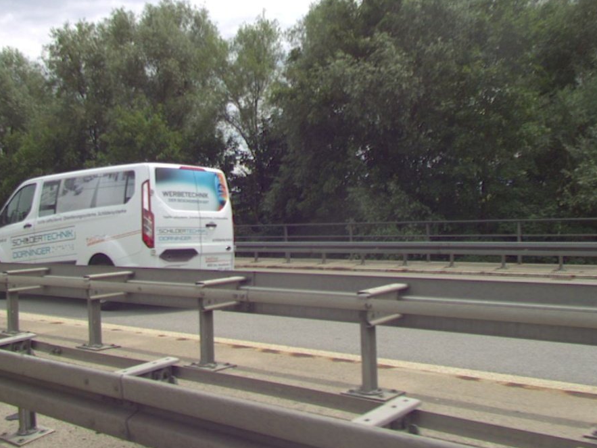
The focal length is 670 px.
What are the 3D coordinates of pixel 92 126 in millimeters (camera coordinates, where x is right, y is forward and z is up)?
(-11350, 36176, 5218)

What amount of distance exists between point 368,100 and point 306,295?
21720 mm

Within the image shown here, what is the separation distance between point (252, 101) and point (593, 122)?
15.4m

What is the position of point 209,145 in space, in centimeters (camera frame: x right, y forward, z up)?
(-427, 3209, 368)

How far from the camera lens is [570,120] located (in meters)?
29.1

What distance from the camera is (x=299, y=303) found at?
4.15 m

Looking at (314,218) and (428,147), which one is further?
(428,147)

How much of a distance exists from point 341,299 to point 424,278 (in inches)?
22.3

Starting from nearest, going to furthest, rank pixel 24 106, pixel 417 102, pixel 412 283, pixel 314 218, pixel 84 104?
pixel 412 283 < pixel 314 218 < pixel 417 102 < pixel 84 104 < pixel 24 106

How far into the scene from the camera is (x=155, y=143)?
32.0 metres

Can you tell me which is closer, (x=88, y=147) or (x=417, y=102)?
(x=417, y=102)

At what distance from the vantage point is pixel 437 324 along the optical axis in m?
4.08

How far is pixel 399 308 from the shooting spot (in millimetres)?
3738

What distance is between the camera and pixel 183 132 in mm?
37375

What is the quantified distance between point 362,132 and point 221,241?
66.5 ft

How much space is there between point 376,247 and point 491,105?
2274 cm

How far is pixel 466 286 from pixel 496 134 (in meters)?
24.2

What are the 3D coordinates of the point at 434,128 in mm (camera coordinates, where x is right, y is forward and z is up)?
(5001, 25684, 3430)

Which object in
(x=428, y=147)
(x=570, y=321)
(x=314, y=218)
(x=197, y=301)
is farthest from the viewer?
(x=428, y=147)

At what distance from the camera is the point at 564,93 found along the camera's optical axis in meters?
28.8

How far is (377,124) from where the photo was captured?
2566 cm

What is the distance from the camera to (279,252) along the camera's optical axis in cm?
716

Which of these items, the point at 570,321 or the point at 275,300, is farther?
the point at 275,300
